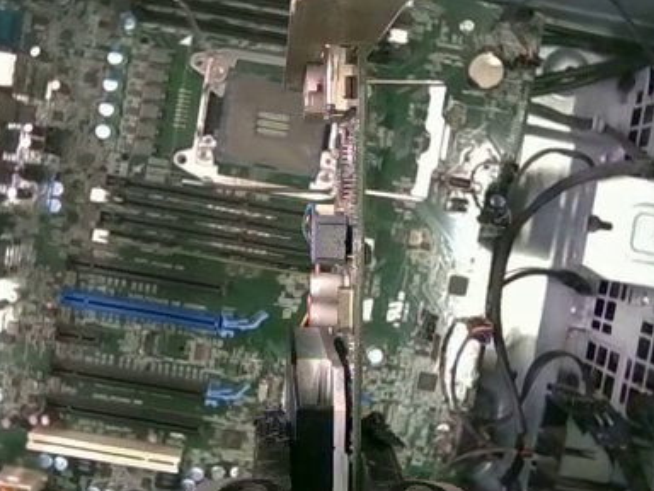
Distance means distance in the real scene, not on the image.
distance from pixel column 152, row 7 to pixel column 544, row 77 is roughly 228 millimeters
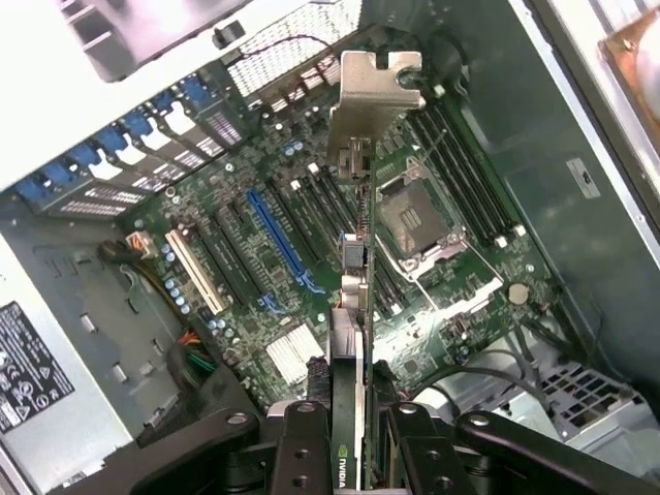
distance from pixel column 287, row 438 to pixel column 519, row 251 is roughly 355 millimeters
